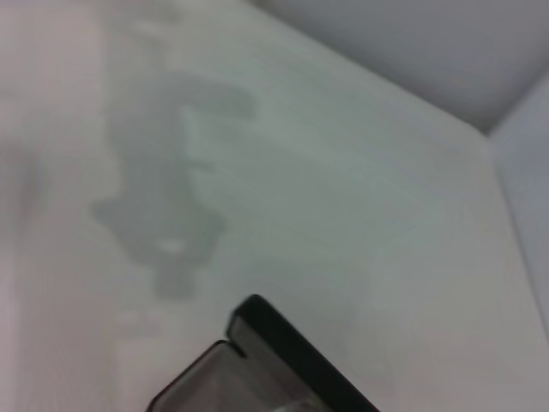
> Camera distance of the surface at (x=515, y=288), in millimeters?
519
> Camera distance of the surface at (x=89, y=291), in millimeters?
308
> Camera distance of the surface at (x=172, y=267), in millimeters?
347
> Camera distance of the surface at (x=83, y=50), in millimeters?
460
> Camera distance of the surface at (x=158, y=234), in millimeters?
362
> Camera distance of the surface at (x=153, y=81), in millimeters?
480
